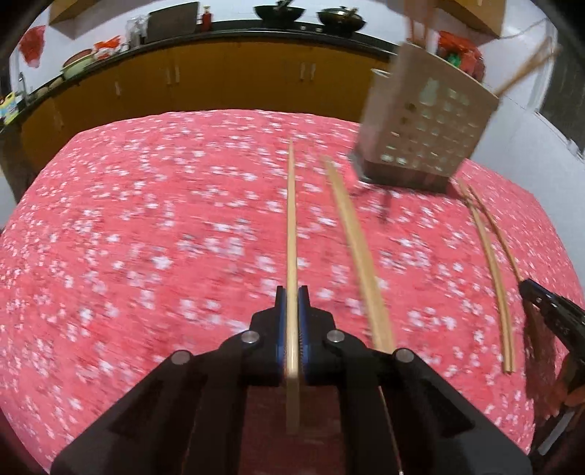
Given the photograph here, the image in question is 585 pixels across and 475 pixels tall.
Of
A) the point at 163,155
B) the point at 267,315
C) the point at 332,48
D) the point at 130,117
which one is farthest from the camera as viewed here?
the point at 130,117

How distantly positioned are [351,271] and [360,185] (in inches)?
3.85

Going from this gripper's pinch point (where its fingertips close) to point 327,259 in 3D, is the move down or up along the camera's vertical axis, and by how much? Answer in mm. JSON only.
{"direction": "up", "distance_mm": 21}

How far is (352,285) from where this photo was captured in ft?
0.46

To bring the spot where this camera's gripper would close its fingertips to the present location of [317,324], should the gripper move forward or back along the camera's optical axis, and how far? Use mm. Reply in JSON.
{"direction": "back", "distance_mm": 41}

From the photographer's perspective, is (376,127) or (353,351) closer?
(353,351)

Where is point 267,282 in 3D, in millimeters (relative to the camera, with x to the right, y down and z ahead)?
(-14, 27, 135)

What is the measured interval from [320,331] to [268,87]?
1306mm

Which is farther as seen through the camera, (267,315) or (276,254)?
(276,254)

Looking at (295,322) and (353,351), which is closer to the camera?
(353,351)

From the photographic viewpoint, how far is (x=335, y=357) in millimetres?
71

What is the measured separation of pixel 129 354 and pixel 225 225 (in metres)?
0.11

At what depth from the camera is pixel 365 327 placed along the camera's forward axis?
12.3cm

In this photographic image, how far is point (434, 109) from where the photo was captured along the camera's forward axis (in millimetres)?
141

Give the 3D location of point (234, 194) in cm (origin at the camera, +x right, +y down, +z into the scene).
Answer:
(-4.6, -3.6, 17.8)

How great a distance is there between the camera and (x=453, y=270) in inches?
6.16

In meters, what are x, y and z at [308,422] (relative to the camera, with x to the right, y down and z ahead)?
(0.009, 0.094, 0.086)

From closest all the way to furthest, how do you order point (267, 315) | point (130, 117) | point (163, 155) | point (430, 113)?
point (267, 315)
point (430, 113)
point (163, 155)
point (130, 117)

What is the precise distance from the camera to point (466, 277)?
15.3 cm

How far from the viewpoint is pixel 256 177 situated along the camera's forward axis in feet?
0.64

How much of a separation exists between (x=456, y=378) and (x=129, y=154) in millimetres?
380

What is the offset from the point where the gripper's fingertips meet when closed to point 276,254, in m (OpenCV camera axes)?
(-0.010, -0.024, 0.017)

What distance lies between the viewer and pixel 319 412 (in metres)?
0.09

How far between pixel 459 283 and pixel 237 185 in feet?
0.68

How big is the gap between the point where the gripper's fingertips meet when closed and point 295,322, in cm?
3.1

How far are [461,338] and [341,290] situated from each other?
10.5 centimetres

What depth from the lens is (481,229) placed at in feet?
0.64
